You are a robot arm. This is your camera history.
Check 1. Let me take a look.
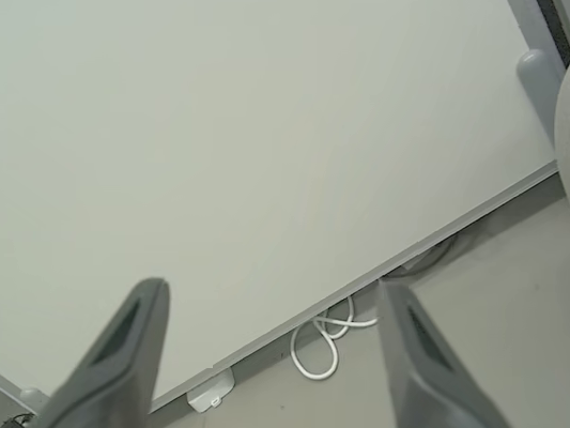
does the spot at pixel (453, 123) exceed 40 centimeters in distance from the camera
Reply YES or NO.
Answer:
YES
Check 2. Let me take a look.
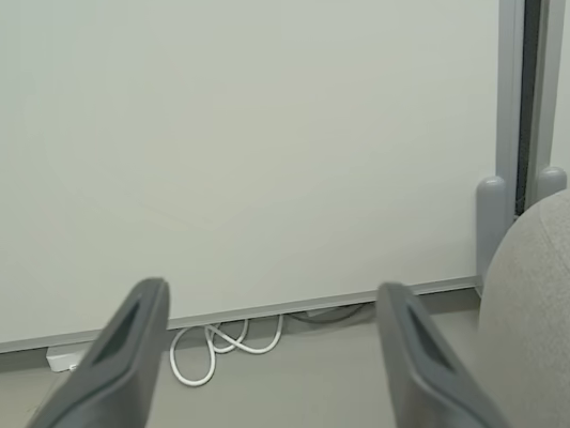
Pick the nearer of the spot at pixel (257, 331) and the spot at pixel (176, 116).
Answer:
the spot at pixel (176, 116)
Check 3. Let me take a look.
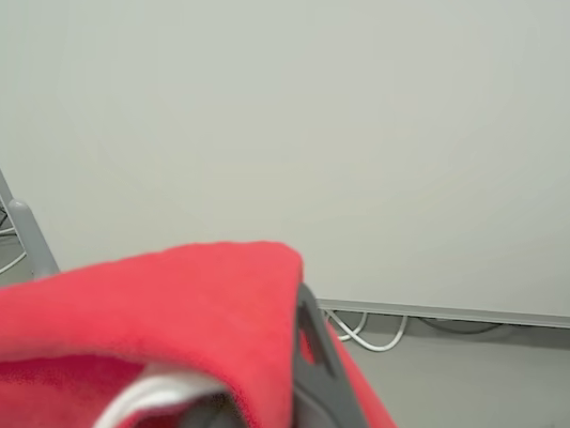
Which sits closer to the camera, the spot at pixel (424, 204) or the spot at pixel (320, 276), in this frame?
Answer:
the spot at pixel (424, 204)
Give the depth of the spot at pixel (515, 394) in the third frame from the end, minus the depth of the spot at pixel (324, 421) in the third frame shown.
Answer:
53.0 centimeters
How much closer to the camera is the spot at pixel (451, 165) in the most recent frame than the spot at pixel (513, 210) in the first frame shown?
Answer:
21.9 centimeters
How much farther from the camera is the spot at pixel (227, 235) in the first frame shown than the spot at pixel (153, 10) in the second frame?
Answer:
13.9 centimeters
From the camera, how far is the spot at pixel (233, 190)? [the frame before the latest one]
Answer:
about 73.8 centimeters
